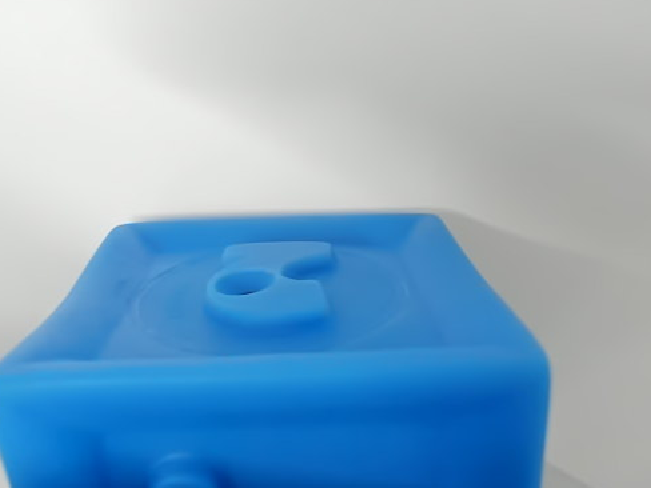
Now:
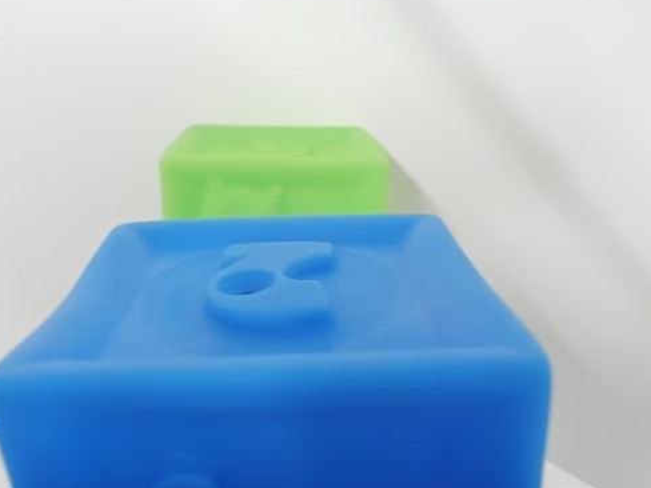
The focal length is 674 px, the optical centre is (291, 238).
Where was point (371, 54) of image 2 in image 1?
out of view
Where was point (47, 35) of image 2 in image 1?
out of view
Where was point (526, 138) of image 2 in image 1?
out of view
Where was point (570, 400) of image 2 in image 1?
out of view
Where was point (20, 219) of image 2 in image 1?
out of view
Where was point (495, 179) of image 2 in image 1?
out of view
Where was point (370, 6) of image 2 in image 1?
out of view
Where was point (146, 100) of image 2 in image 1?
out of view
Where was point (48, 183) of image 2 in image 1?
out of view
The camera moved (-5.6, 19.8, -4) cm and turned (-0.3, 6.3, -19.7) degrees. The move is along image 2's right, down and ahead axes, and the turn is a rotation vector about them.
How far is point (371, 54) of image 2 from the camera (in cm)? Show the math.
Same point in image 1: out of view, so can't triangulate
Depth ≈ 19.9 cm
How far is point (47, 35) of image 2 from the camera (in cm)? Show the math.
Same point in image 1: out of view, so can't triangulate
Depth ≈ 19.8 cm
